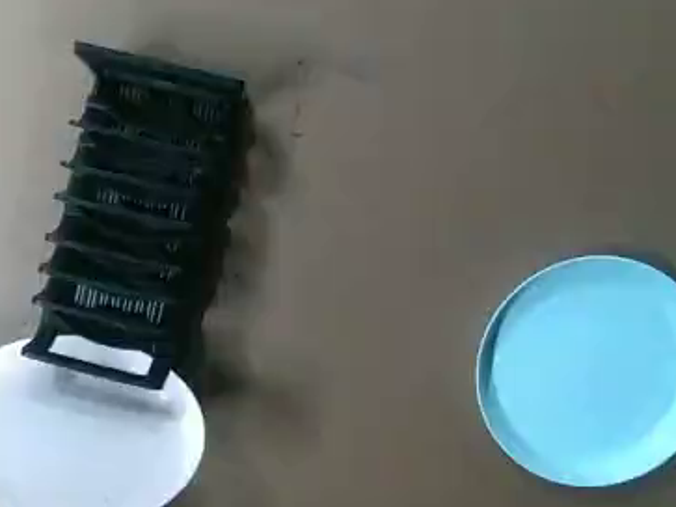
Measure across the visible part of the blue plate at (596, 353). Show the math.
Actual span ≈ 18.4 cm
Edges: (595, 256), (595, 485)
Span in the image = 485 - 256 = 229 px
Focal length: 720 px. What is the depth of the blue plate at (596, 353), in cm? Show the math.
Depth = focal length × actual span / span in the image = 720 × 18.4 / 229 = 57.9 cm
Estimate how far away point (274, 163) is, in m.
0.567
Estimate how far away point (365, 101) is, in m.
0.558
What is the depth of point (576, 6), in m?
0.543
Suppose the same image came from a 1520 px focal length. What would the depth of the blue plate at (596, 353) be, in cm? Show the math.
Depth = focal length × actual span / span in the image = 1520 × 18.4 / 229 = 122.1 cm
